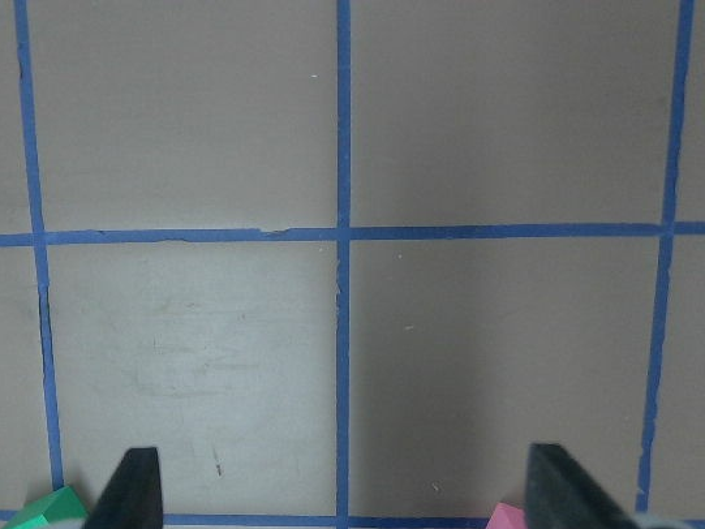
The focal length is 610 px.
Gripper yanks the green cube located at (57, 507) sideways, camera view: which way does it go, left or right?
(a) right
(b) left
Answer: a
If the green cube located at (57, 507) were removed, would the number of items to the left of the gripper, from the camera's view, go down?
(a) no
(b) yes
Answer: b
